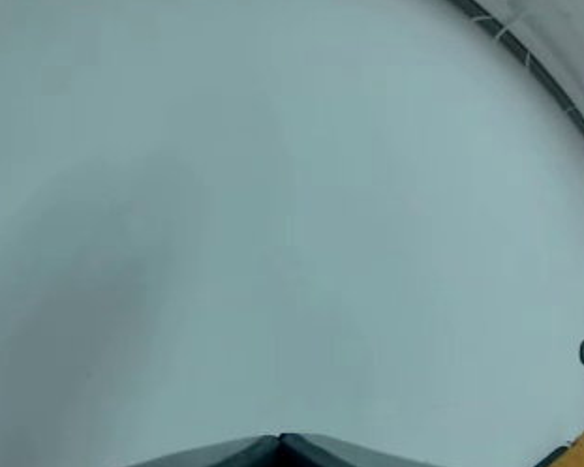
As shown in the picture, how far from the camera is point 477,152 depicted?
780mm

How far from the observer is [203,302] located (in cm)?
36.2

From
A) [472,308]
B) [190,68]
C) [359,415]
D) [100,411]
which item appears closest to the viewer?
[100,411]

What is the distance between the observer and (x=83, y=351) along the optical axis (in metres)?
0.281

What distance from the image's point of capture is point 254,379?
353 millimetres

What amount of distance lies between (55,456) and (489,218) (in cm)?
102.2

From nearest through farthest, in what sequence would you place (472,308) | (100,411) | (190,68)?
(100,411)
(190,68)
(472,308)

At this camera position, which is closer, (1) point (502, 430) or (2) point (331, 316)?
(2) point (331, 316)

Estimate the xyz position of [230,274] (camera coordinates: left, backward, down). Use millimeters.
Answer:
(87, -388, 56)

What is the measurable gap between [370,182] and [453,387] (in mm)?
453

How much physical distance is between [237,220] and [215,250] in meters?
0.058

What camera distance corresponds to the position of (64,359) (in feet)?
0.880

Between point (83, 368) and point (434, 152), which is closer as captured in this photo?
point (83, 368)

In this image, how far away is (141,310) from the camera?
1.074ft

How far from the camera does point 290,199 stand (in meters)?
0.466

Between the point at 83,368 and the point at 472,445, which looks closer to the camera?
the point at 83,368

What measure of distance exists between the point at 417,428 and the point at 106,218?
631 millimetres

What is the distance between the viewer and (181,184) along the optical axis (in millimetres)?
403

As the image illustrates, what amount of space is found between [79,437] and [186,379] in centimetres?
16.4

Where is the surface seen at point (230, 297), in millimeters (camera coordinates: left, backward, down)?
(86, -378, 86)

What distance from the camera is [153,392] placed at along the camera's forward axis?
11.70 inches

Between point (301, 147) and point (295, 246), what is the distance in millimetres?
186

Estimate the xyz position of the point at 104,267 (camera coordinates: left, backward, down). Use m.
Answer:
(0.243, -0.325, 0.034)
